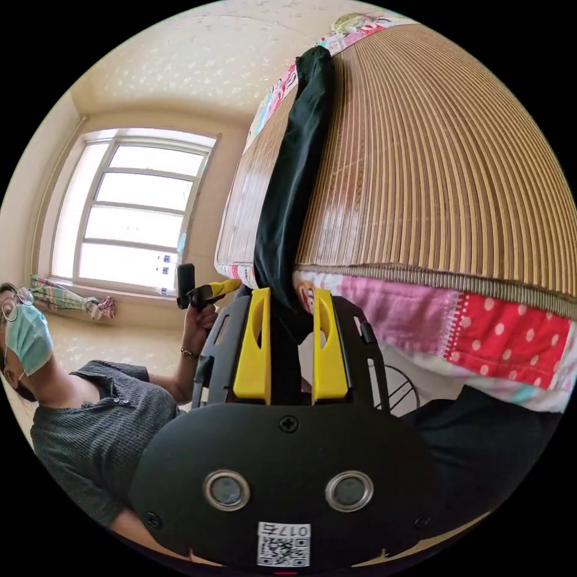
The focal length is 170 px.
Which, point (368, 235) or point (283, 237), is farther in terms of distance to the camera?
point (283, 237)

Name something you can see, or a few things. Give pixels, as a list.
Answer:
- bedsheet (493, 342)
- mat (439, 150)
- person (90, 421)
- pants (294, 174)

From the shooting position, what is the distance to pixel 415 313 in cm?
9.7

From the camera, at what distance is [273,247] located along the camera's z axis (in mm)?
258

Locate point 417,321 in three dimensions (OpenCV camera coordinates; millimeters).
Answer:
(91, 19, 97)

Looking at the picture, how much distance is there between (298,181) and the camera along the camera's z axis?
0.209 m

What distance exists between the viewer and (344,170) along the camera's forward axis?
0.159m

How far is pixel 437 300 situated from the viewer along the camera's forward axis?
0.081 meters

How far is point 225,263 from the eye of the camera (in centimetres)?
68.3

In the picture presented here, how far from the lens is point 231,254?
589 mm

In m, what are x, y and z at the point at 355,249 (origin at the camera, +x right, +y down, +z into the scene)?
(0.060, -0.040, 0.138)

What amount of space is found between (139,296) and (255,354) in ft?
5.248

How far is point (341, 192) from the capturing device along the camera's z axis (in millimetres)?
161

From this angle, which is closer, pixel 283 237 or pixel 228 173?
pixel 283 237

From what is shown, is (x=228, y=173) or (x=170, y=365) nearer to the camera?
(x=170, y=365)

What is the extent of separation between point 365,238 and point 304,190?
0.134 metres

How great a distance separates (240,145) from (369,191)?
1746mm
